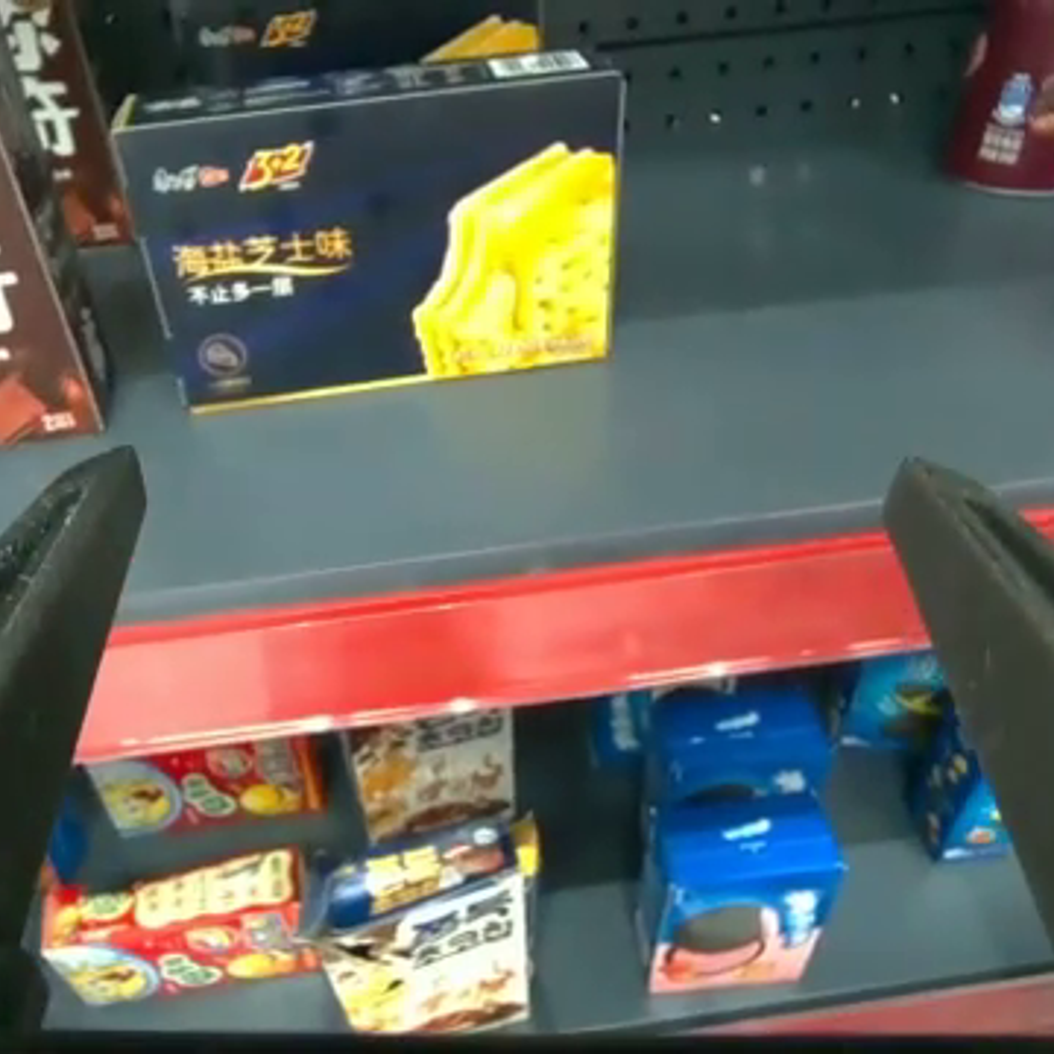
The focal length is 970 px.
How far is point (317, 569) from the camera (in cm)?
29.0
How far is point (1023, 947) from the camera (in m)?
0.602
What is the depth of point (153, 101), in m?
0.298
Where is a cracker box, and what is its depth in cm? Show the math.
Pixel: (382, 235)
Edges: (145, 257), (618, 198)
Size in pixels = sqrt((618 - 145)^2 + (257 - 198)^2) = 477 px
Real size ≈ 15.7 cm
Distance = focal length * real size / size in pixels = 970 * 15.7 / 477 = 31.9 cm
